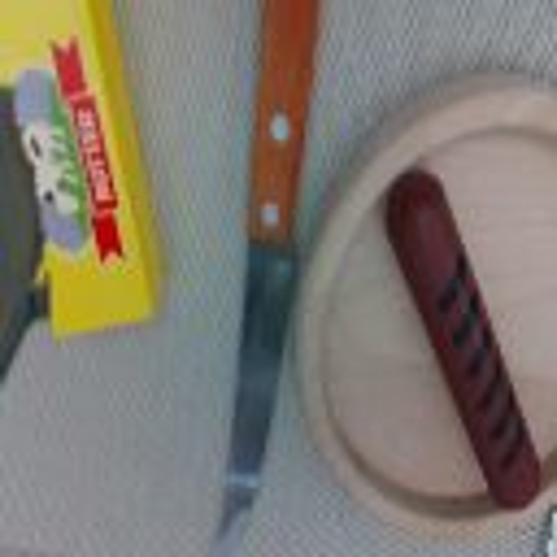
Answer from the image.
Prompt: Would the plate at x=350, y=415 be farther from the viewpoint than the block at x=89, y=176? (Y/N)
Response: Y.

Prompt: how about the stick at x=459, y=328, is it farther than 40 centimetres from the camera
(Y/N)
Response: N.

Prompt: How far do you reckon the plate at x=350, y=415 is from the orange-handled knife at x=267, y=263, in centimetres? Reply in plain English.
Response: In the real scene, the plate at x=350, y=415 and the orange-handled knife at x=267, y=263 are separated by 5.9 centimetres, point to point.

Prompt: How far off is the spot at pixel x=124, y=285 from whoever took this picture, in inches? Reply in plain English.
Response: The spot at pixel x=124, y=285 is at a depth of 6.7 inches.

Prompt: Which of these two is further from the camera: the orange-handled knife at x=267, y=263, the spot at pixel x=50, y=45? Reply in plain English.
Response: Of the orange-handled knife at x=267, y=263 and the spot at pixel x=50, y=45, the one farther from the camera is the orange-handled knife at x=267, y=263.

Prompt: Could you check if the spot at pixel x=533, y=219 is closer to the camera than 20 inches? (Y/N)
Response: Y.

